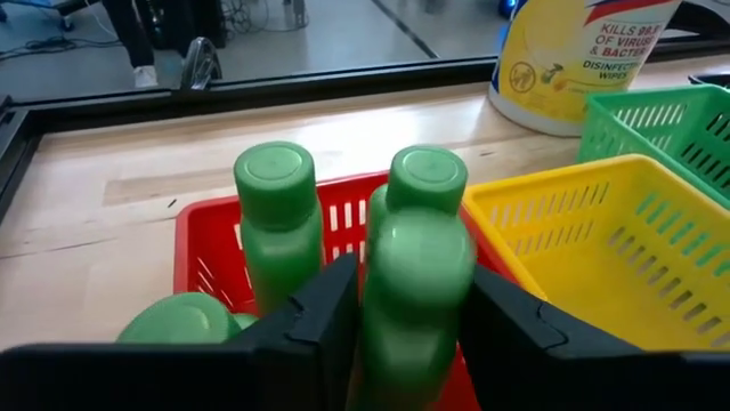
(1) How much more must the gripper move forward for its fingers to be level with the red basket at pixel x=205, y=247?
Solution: 1.7 inches.
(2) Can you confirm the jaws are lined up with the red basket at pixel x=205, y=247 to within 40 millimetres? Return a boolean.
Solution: False
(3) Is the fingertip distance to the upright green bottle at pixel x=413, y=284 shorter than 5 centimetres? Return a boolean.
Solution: True
